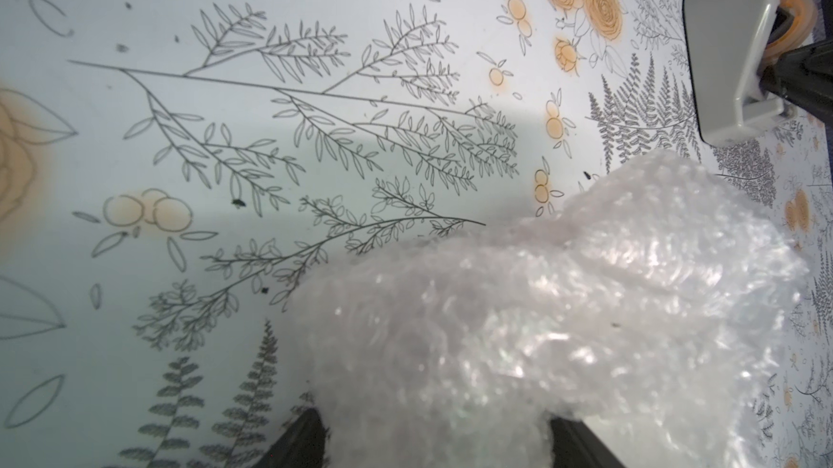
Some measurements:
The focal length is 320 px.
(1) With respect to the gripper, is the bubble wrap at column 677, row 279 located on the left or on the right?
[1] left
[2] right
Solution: 2
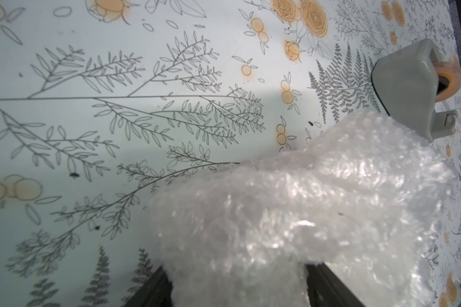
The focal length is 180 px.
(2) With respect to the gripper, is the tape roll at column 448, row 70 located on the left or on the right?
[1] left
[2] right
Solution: 2
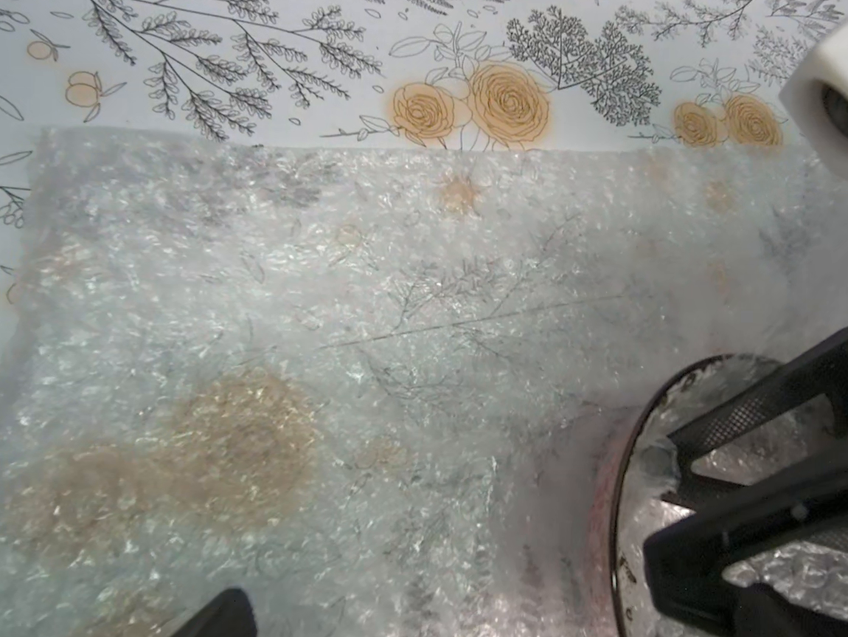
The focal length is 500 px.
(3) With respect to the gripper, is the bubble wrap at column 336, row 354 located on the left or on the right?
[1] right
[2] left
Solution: 2
